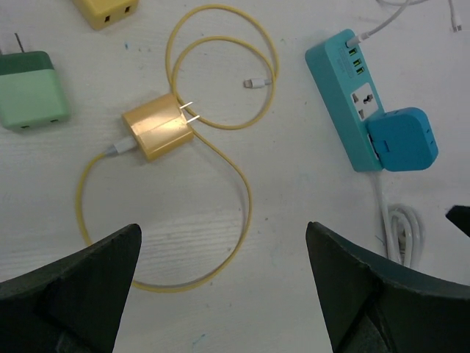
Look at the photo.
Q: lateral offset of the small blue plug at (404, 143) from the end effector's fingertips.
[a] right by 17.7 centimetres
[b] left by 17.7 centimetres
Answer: a
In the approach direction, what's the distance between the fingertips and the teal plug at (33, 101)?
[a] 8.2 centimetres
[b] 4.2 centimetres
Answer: a
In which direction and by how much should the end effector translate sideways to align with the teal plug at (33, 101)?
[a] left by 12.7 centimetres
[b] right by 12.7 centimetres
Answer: a
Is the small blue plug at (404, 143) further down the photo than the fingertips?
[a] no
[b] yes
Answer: a
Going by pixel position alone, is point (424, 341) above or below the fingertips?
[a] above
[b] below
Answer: b
